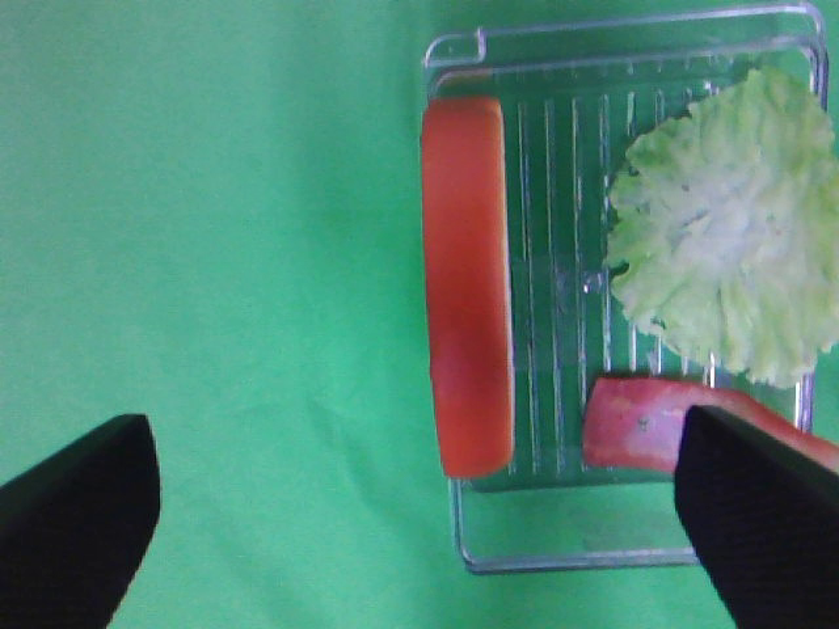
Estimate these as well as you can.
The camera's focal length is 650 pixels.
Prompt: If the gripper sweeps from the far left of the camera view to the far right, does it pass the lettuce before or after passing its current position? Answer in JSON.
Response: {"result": "after"}

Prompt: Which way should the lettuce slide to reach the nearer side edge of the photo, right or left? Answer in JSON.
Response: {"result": "right"}

